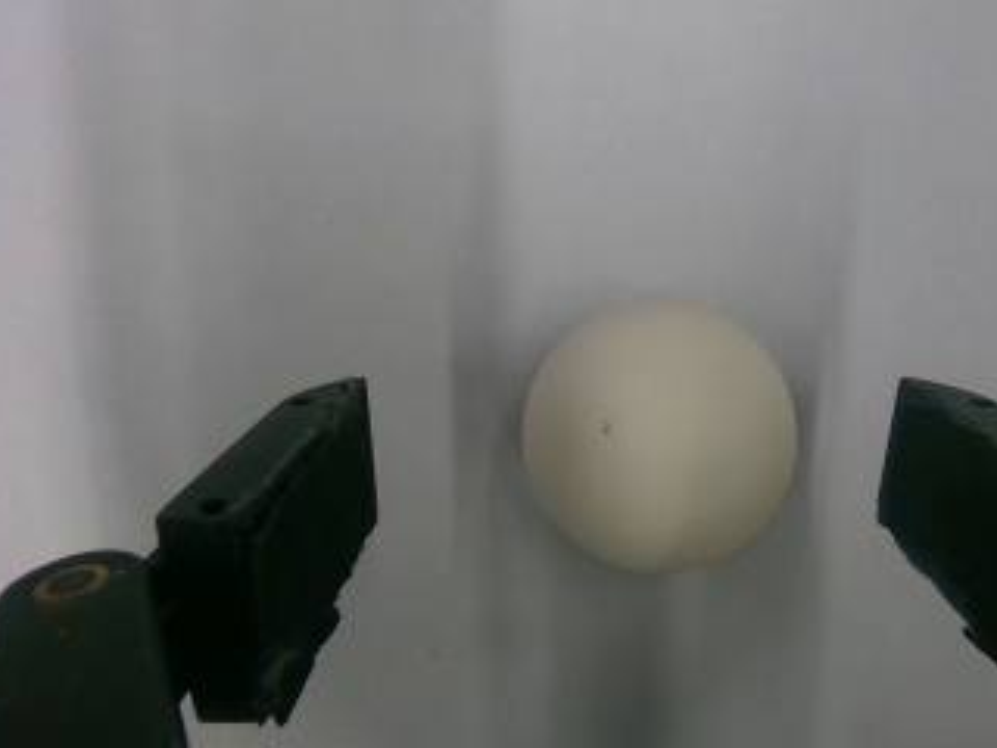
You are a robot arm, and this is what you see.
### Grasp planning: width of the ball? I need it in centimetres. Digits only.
3.9

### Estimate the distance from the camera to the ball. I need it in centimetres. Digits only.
8.5

